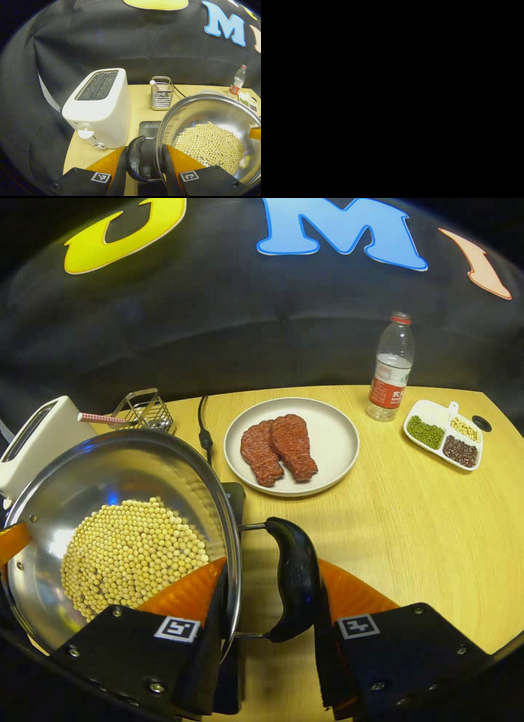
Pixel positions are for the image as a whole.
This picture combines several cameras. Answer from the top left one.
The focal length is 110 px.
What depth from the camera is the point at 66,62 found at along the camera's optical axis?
1.498 feet

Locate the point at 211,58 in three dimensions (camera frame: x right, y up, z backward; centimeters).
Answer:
(42.8, 25.4, -39.3)

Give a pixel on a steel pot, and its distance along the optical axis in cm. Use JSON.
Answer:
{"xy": [215, 112], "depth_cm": 20.0}

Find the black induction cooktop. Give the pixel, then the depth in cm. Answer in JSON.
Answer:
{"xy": [147, 127], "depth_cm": 26.9}

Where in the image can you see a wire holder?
[161, 93]

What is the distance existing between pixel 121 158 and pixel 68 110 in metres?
0.162

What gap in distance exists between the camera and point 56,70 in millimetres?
471

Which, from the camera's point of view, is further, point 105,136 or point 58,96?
point 58,96

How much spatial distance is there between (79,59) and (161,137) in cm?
52.8

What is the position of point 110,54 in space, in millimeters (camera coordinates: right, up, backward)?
(-100, 230, -443)

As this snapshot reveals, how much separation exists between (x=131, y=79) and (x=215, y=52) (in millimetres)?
512

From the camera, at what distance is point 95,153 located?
0.269m

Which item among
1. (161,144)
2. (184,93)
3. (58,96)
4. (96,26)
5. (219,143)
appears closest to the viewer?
(161,144)

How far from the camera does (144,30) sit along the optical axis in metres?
0.358

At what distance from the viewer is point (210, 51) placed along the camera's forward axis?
1.222 ft

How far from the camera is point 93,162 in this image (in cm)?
24.3

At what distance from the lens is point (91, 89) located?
0.865 feet

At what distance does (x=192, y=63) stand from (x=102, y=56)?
1.466ft

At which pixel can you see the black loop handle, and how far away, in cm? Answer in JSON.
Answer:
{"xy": [134, 158], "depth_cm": 10.5}

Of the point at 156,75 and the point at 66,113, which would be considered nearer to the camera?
the point at 66,113

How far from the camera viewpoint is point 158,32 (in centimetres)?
36.0

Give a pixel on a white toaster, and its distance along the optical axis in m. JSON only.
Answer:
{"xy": [98, 106], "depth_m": 0.197}
